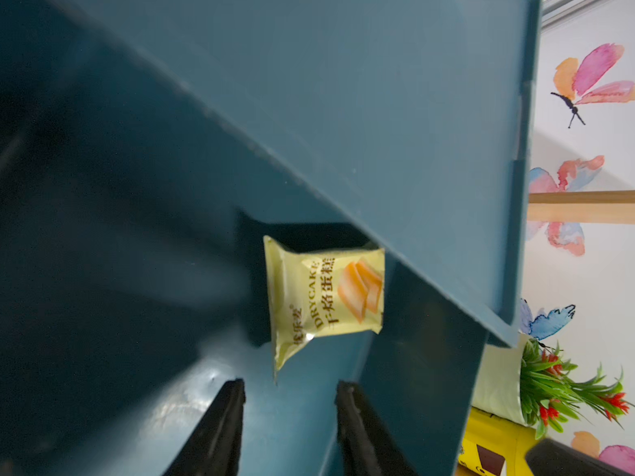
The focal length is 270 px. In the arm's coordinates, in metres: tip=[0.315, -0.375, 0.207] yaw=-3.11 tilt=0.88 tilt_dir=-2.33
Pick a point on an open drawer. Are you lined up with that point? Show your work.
Open drawer: at (97, 251)
Going straight down, the gripper lands at: (249, 374)
Error right in the image ≈ -0.055 m
Error up in the image ≈ 0.046 m
Image right, in the arm's axes = (cos(yaw), sin(yaw)) = (cos(-3.11), sin(-3.11)) = (-1.000, -0.032)
Image up, in the arm's axes = (-sin(yaw), cos(yaw)) = (0.032, -1.000)
Move = error right × image right + error up × image up = -0.055 × (-1.000, -0.032) + 0.046 × (0.032, -1.000) = (0.056, -0.044) m
Target = tip + move = (0.315, -0.375) + (0.056, -0.044) = (0.371, -0.419) m
Length of the move = √(0.056² + (-0.044)²) = 0.071 m
Lined up (within 0.02 m)? 0.071 ≥ 0.02, so no
